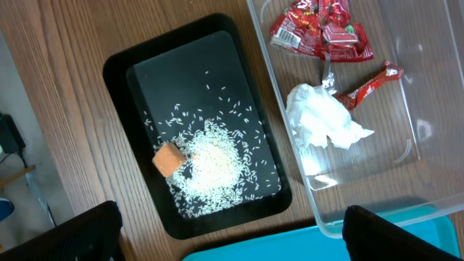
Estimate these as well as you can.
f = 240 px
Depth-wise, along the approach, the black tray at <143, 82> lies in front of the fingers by 10.5 inches.
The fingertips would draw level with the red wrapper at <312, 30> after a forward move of 9.9 inches.
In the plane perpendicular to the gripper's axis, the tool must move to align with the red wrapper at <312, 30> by 3.9 inches right and 2.2 inches up.
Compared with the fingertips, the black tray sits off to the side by 5.1 inches left.
